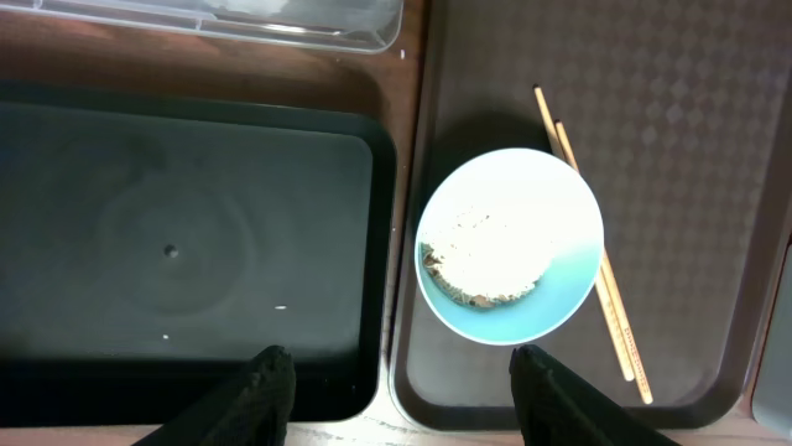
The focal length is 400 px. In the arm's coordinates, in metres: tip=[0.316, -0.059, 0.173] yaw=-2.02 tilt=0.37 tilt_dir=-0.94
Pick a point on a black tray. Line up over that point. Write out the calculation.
Black tray: at (196, 209)
Where the gripper would land: (350, 238)
Gap right in the image: about -0.096 m
Gap up in the image: about 0.020 m
Image right, in the arm's axes = (cos(yaw), sin(yaw)) = (cos(-2.02), sin(-2.02)) = (-0.434, -0.901)
Image up, in the arm's axes = (-sin(yaw), cos(yaw)) = (0.901, -0.434)
Move = gap right * image right + gap up * image up = -0.096 * (-0.434, -0.901) + 0.020 * (0.901, -0.434) = (0.060, 0.078) m
Target = tip + move = (0.316, -0.059) + (0.060, 0.078) = (0.376, 0.019) m
Length of the move = sqrt(0.060^2 + 0.078^2) = 0.098 m
Lined up already (within 0.02 m)? 0.098 >= 0.02, so no
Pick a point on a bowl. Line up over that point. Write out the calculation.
Bowl: at (515, 177)
Where the gripper would land: (350, 238)
Gap right in the image: about 0.106 m
Gap up in the image: about 0.041 m
Image right, in the arm's axes = (cos(yaw), sin(yaw)) = (cos(-2.02), sin(-2.02)) = (-0.434, -0.901)
Image up, in the arm's axes = (-sin(yaw), cos(yaw)) = (0.901, -0.434)
Move = gap right * image right + gap up * image up = 0.106 * (-0.434, -0.901) + 0.041 * (0.901, -0.434) = (-0.009, -0.113) m
Target = tip + move = (0.316, -0.059) + (-0.009, -0.113) = (0.307, -0.172) m
Length of the move = sqrt((-0.009)^2 + (-0.113)^2) = 0.113 m
Lined up already (within 0.02 m)? 0.113 >= 0.02, so no
